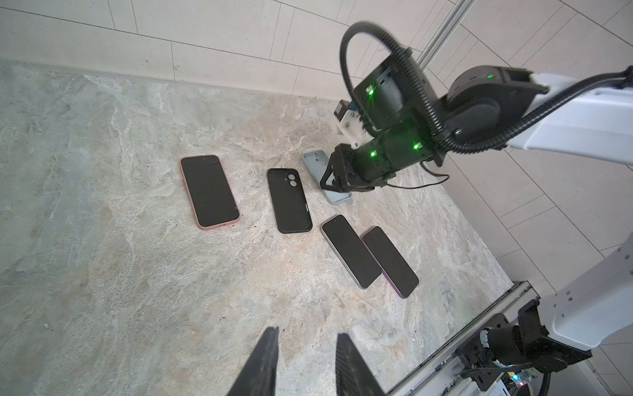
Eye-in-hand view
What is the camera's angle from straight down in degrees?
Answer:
Roughly 44 degrees
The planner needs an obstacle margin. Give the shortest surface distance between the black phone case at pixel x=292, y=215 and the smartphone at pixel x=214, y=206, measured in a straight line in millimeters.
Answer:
Roughly 75 millimeters
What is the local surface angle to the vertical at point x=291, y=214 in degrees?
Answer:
Roughly 90 degrees
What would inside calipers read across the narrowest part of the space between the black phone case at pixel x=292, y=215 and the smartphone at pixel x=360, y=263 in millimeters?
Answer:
Roughly 22 millimeters
